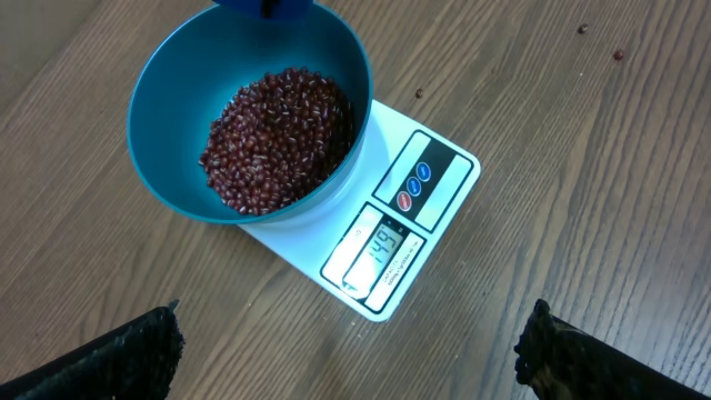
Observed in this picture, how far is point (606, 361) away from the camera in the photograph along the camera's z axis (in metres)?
0.07

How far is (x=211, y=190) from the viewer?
27.7cm

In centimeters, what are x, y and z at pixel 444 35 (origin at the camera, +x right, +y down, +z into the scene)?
(8.4, -15.8, 34.2)

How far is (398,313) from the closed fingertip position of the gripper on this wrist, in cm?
19.2

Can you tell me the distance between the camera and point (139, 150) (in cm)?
23.5

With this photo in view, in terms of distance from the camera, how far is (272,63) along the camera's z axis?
301 mm

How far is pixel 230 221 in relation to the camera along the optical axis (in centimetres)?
20.8

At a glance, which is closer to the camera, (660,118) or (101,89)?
(660,118)

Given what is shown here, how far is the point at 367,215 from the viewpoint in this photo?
0.926ft

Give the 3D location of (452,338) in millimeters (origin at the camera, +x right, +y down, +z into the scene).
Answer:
(71, 101, 266)

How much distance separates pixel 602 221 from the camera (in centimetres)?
27.3

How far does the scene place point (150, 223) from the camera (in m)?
0.33

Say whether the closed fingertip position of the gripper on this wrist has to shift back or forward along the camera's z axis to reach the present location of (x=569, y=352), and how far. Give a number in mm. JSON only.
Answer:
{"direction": "back", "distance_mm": 18}

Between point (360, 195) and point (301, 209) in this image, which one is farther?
point (360, 195)

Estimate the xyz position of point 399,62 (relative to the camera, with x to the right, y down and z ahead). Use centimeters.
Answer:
(4.0, -13.1, 34.0)

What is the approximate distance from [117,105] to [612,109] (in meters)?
0.47

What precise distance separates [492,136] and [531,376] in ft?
0.80

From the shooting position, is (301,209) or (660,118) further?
(660,118)

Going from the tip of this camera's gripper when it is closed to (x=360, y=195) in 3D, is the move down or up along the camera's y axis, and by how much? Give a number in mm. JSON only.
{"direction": "up", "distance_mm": 39}

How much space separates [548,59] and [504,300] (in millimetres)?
215

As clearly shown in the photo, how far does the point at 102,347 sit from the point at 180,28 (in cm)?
25.2

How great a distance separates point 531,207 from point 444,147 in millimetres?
83

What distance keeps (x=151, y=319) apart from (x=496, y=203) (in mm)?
261

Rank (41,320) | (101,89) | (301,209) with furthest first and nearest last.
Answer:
(101,89) > (41,320) > (301,209)

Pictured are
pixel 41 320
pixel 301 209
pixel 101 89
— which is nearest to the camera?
pixel 301 209

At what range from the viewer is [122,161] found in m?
0.36

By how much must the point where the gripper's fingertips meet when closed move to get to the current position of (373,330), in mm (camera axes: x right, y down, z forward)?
(14, 65, 181)
